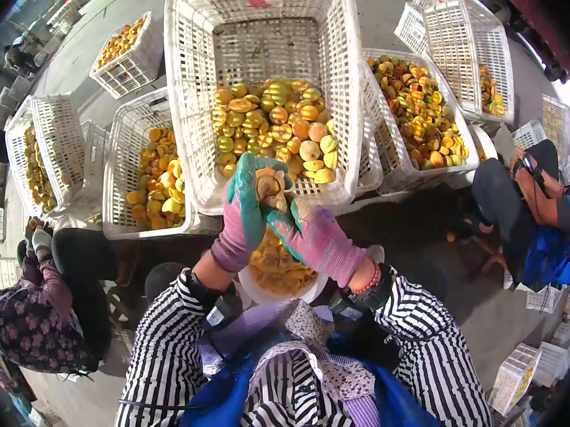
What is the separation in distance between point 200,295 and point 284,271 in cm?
44.2

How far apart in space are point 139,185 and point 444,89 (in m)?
1.295

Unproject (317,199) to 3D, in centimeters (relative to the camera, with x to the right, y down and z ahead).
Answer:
(7.0, -3.0, 47.1)

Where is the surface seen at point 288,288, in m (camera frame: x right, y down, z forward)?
(0.011, 0.235, 0.657)

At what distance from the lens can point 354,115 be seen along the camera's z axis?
37.7 cm

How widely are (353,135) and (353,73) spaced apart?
5.05 inches

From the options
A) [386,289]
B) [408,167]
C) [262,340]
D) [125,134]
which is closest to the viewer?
[386,289]

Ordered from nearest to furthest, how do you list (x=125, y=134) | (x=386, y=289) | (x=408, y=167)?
(x=386, y=289) < (x=408, y=167) < (x=125, y=134)

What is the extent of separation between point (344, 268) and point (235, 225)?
0.468 feet

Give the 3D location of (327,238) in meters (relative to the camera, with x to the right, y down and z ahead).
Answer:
(0.052, 0.030, 0.260)

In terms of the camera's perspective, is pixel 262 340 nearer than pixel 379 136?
Yes

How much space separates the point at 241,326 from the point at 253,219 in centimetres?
25.9

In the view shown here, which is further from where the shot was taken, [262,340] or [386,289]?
[262,340]

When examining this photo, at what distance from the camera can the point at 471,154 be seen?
1.853 feet

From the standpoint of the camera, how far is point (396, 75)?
2.100ft

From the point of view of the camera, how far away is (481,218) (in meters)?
0.701

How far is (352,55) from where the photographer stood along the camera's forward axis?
12.44 inches

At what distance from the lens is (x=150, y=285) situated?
339 millimetres

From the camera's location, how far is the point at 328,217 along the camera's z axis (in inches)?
10.89

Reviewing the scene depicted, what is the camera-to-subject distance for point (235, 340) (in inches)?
14.50

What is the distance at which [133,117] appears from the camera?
682 mm

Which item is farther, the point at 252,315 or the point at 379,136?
the point at 379,136

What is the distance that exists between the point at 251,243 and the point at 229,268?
45 mm
